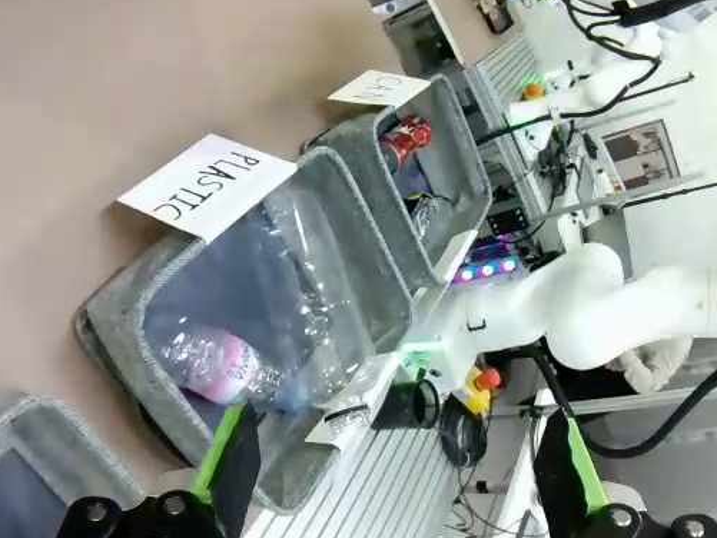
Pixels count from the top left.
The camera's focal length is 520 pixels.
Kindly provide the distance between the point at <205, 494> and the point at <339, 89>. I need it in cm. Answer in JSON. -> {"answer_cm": 64.5}
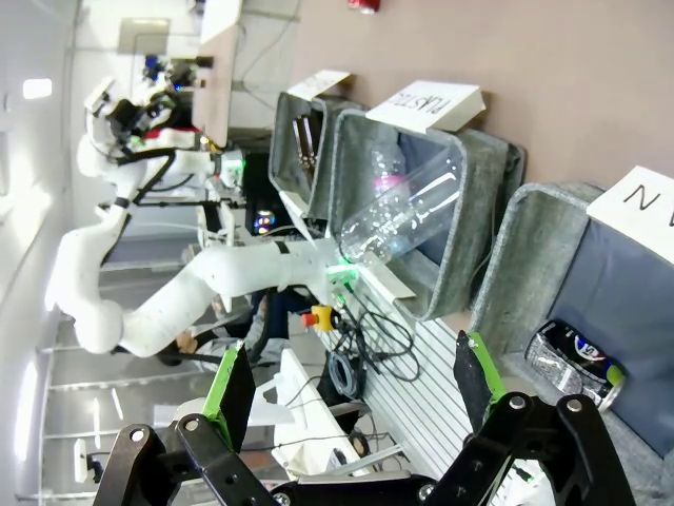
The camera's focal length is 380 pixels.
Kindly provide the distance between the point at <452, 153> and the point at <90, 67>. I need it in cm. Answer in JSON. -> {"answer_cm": 461.8}
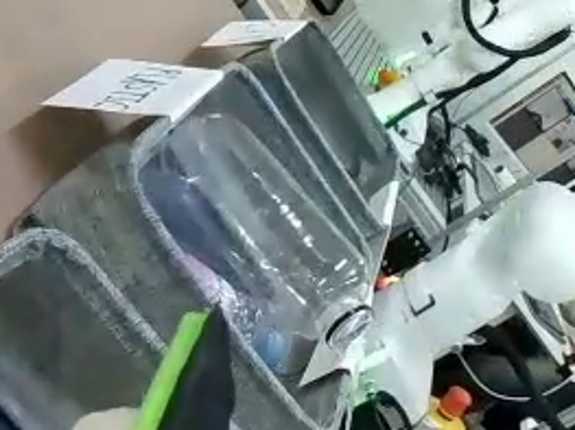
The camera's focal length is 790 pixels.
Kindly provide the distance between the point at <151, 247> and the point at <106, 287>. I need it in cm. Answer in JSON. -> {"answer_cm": 5.7}
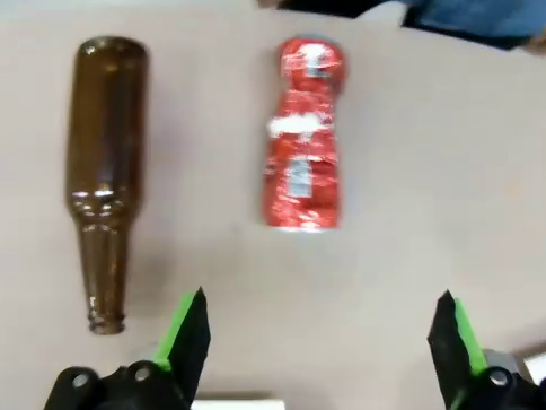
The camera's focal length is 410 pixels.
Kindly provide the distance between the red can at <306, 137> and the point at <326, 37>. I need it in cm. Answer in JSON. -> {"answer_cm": 10.7}
